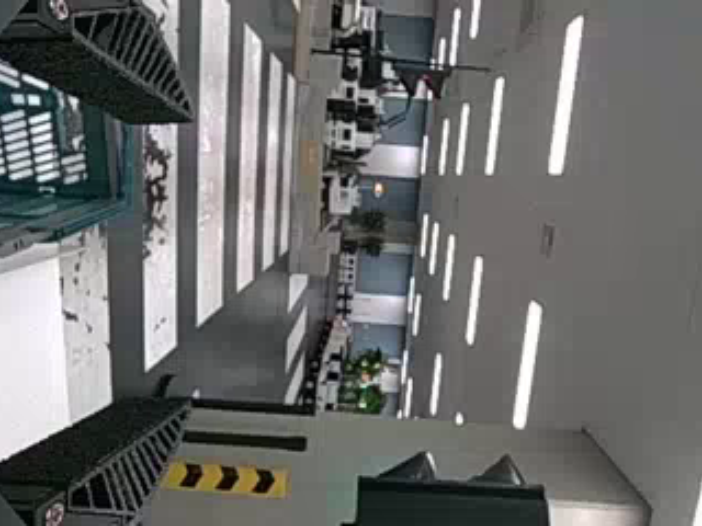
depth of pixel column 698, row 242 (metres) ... 2.18
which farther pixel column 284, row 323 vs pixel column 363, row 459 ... pixel column 284, row 323
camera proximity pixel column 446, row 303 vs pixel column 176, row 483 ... pixel column 176, row 483
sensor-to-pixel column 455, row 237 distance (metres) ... 8.44
